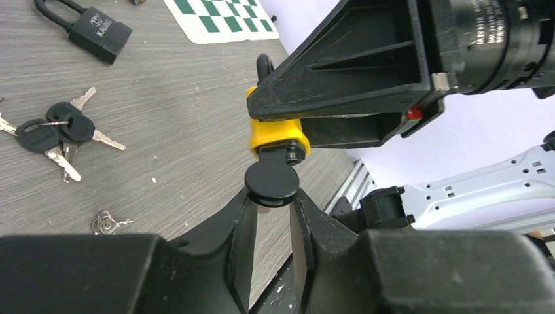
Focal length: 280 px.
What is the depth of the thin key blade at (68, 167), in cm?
25.3
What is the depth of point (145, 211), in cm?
29.6
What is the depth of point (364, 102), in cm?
12.5
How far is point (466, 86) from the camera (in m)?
0.162
